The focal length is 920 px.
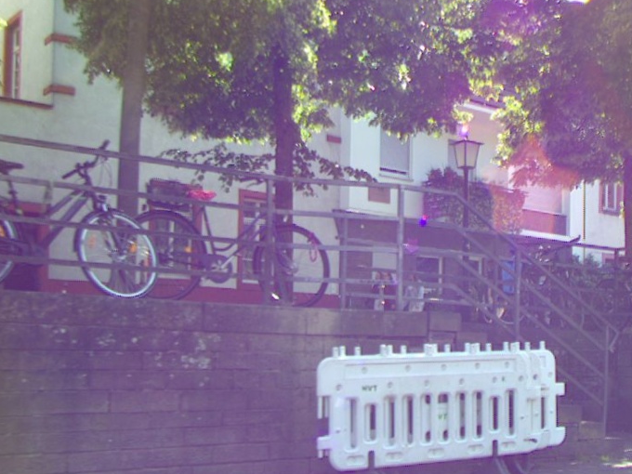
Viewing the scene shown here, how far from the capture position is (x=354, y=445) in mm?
6897

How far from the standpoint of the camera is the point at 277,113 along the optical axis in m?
14.1

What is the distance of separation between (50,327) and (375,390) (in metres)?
2.39

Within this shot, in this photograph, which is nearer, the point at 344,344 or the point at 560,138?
the point at 344,344

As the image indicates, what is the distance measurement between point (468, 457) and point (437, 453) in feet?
2.75

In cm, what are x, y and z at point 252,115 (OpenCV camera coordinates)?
(-96, -180, 1465)

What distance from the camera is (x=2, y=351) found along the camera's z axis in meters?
6.04

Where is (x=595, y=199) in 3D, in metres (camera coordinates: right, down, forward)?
(8.97, -1.15, 29.21)

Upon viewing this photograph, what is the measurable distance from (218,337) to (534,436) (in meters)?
2.81

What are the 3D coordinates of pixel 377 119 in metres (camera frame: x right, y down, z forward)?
(1.12, -1.96, 16.32)

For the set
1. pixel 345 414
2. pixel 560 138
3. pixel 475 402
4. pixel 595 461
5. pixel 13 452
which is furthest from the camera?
pixel 560 138

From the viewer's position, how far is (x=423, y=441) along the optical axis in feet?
23.4

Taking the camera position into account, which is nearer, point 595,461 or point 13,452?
point 13,452

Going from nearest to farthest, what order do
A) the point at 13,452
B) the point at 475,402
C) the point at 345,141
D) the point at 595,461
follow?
the point at 13,452, the point at 475,402, the point at 595,461, the point at 345,141

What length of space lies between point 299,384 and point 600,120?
11896mm

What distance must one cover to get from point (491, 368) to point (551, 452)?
1.52 m

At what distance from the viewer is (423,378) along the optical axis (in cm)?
716

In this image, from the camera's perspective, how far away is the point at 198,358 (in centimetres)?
672

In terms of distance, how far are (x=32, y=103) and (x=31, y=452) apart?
14.7m

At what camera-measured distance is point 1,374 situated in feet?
19.8

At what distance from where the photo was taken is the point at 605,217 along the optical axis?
29.5 m

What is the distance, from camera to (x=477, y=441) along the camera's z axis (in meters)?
7.28

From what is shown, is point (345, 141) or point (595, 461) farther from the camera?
point (345, 141)
